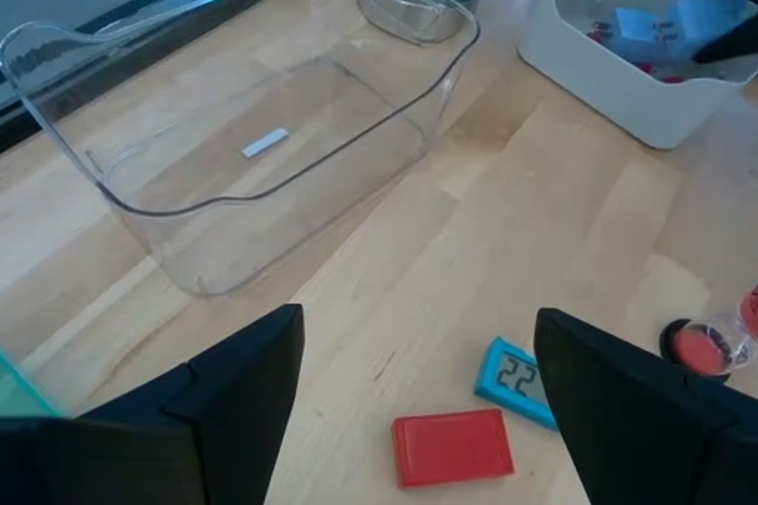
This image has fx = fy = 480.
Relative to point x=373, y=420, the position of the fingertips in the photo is higher.
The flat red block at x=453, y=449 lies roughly 7.0 inches from the fingertips.
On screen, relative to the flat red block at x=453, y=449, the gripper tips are higher.
